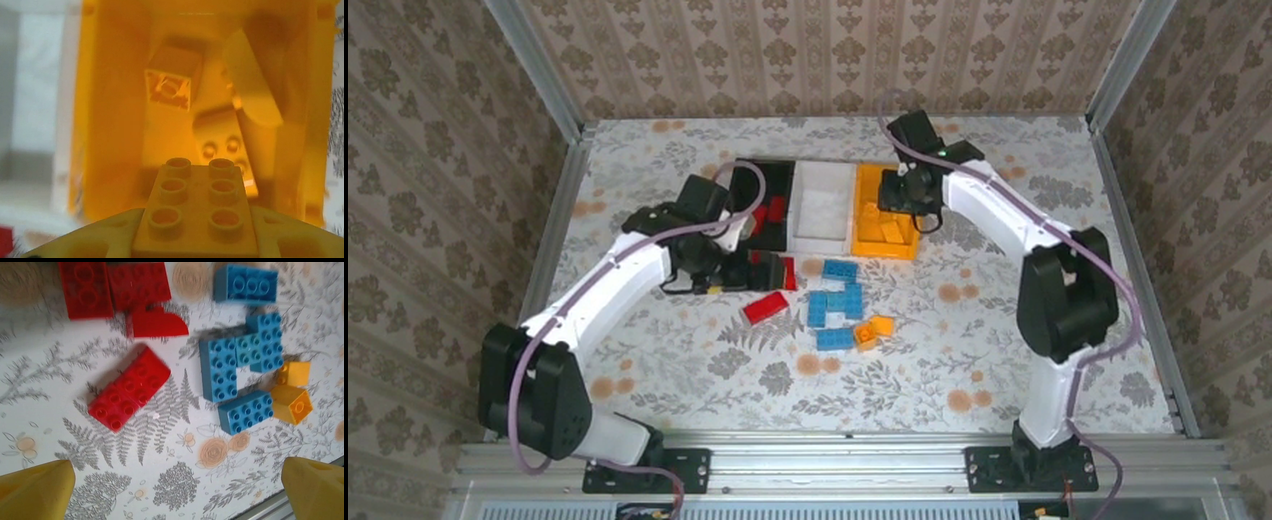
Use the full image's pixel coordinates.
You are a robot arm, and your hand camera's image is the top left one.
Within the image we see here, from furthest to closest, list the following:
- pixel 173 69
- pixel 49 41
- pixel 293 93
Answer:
pixel 49 41, pixel 173 69, pixel 293 93

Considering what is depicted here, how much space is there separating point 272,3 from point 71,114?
0.133 metres

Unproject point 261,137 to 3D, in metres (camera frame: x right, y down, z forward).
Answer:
(0.064, 0.006, 0.198)

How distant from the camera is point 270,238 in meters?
0.070

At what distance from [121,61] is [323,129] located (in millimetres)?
121

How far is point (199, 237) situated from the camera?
0.069 m

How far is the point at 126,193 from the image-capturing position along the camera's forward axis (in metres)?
0.205

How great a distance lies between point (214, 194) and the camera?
84mm

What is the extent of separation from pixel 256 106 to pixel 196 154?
0.062 metres

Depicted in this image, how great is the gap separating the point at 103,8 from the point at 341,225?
20.7 centimetres

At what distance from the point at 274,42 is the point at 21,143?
0.728 ft

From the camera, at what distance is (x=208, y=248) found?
0.066 metres

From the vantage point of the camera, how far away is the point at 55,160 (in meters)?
0.153

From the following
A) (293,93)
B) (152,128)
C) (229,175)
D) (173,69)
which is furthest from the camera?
(152,128)

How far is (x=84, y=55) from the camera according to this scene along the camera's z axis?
0.146 metres

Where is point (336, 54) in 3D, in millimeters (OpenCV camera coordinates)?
(113, -51, 184)

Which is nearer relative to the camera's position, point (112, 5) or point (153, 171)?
point (112, 5)

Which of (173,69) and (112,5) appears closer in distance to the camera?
(112,5)

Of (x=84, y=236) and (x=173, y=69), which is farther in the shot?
(x=173, y=69)

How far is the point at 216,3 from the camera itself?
6.94 inches

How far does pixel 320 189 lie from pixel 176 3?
0.462 feet

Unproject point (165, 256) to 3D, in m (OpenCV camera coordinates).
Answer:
(-0.001, 0.029, 0.066)

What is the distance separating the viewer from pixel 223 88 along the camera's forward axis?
7.97 inches
